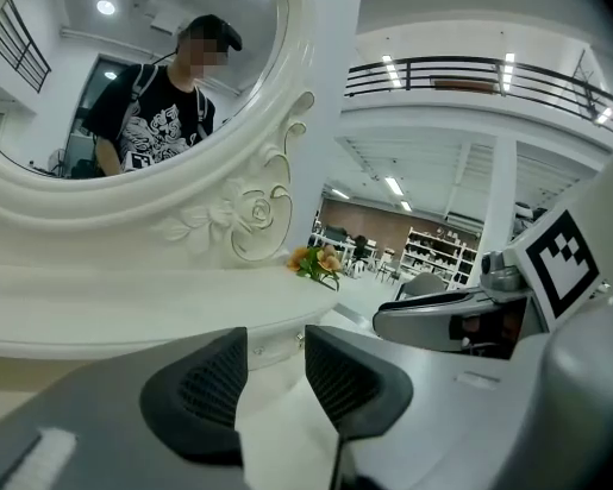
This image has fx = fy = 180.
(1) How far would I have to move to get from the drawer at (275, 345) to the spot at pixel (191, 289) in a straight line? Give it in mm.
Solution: Roughly 122 mm
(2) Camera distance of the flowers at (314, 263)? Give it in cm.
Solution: Roughly 34.6 cm
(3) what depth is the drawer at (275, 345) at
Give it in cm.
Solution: Roughly 20.5 cm
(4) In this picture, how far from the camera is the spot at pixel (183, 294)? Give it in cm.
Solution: Roughly 15.6 cm
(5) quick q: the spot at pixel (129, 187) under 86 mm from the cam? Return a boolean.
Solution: False
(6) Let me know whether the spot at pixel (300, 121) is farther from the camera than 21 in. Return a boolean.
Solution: False
